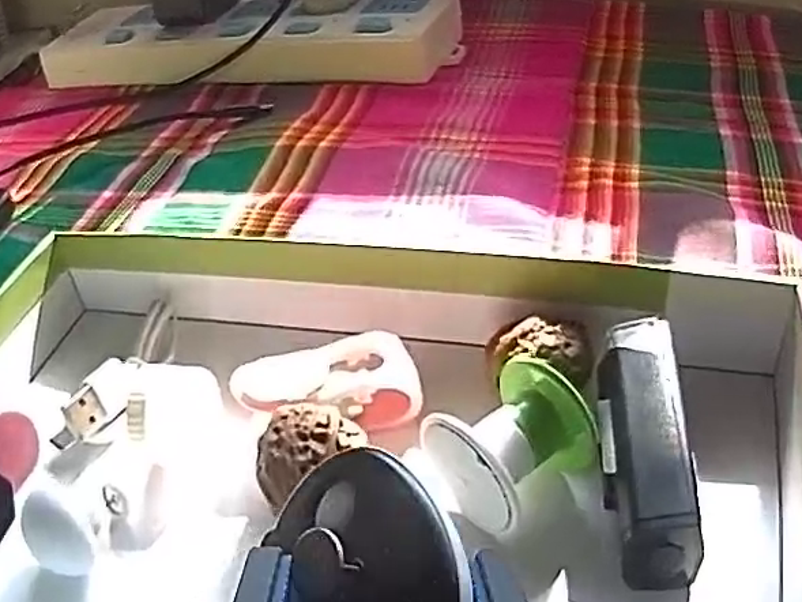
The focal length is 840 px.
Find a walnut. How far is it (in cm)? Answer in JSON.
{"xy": [304, 436], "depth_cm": 20.2}
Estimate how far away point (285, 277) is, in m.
0.257
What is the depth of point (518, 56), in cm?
41.7
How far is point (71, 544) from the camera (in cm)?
20.0
